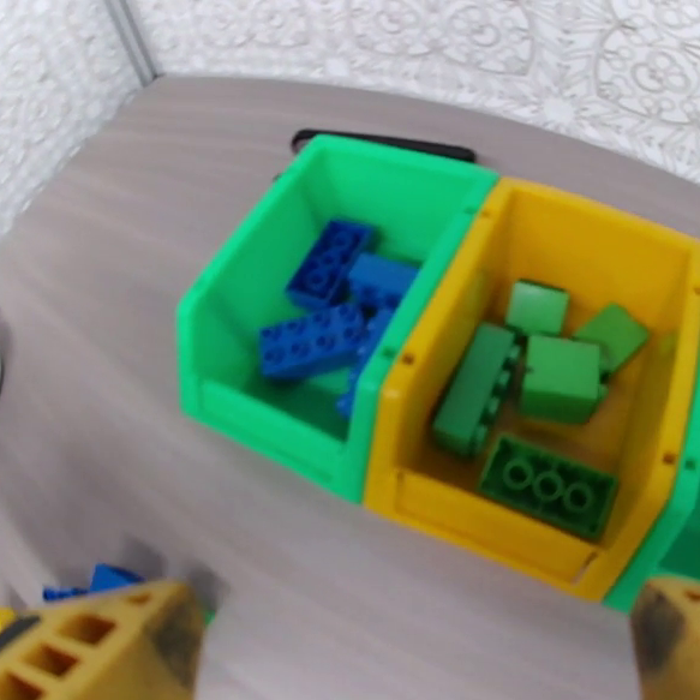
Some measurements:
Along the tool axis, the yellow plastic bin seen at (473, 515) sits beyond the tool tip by 4in.
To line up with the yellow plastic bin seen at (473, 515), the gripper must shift right.
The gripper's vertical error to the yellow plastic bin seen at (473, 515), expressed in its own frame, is 3in down.
